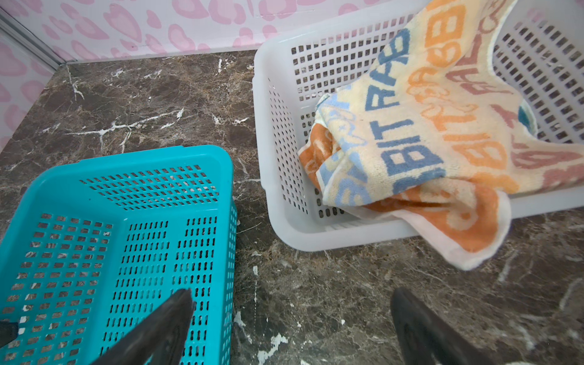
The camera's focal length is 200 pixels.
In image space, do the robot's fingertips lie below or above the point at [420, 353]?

In the picture, the robot's fingertips are above the point at [420, 353].

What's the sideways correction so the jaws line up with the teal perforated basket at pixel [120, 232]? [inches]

Roughly 10.4 in left.

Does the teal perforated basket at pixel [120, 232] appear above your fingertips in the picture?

Yes.

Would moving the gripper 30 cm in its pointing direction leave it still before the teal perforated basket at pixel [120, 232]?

no

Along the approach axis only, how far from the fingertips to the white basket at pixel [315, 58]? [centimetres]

About 27.8 cm.

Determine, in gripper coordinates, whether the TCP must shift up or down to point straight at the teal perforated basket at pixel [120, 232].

You'd move down.

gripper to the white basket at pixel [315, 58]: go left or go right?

Hmm, right.

